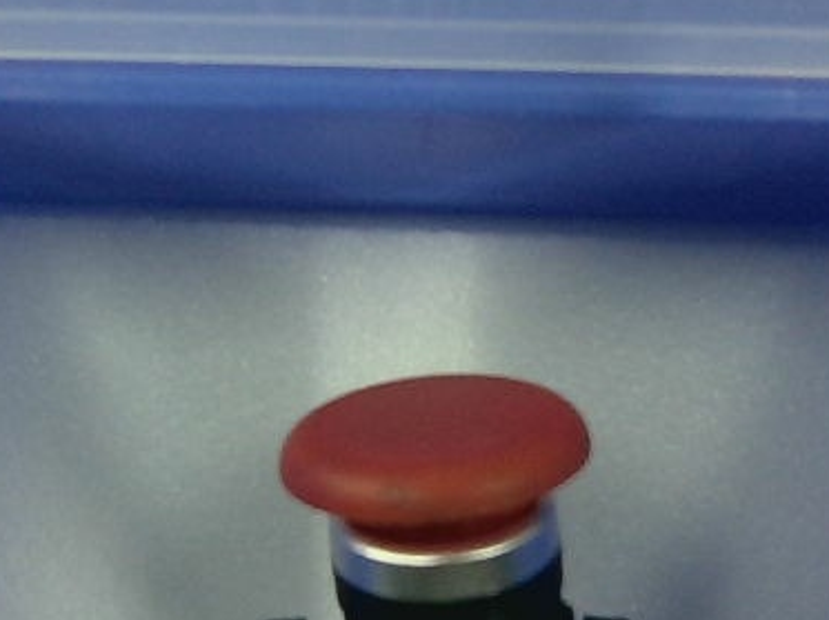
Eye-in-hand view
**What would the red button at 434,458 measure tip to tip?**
40 mm.

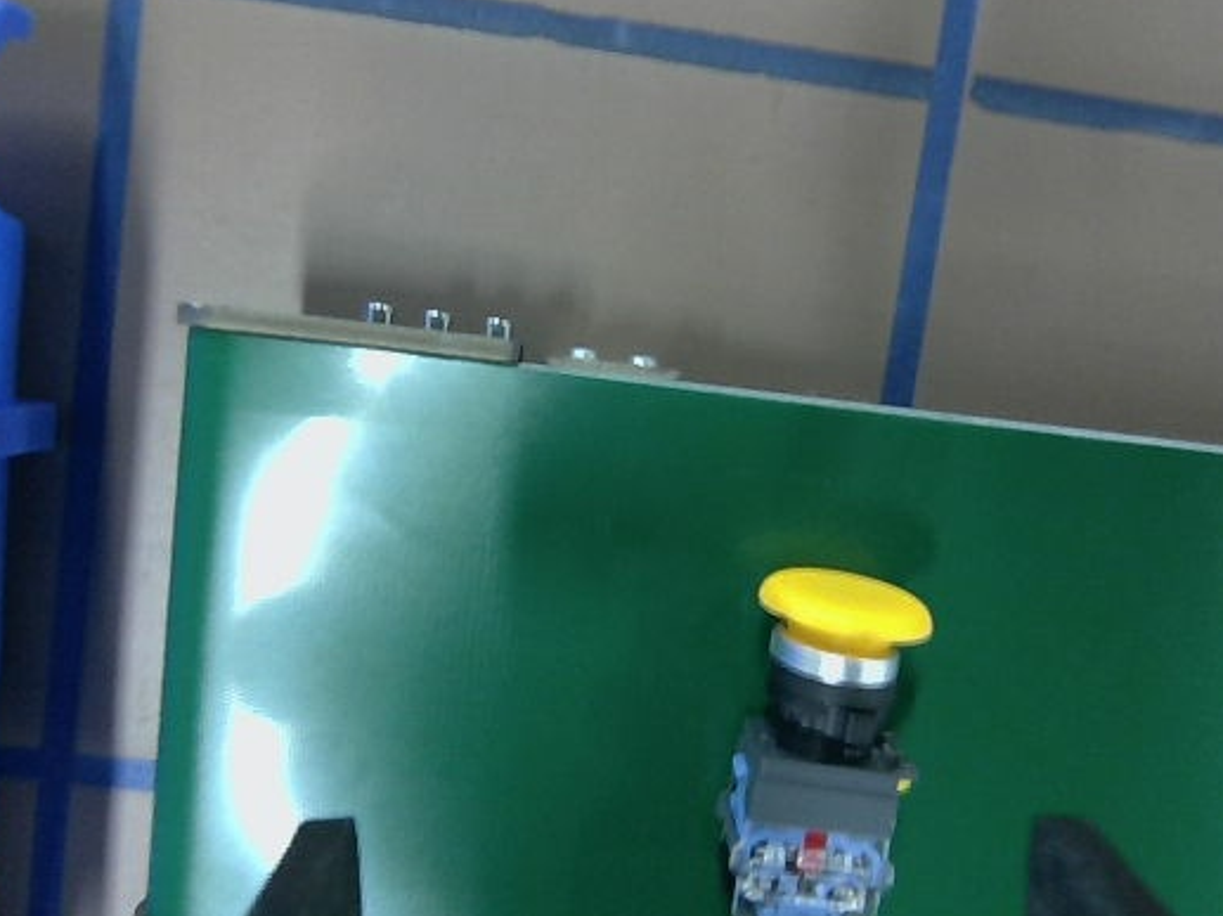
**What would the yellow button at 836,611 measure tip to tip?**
40 mm.

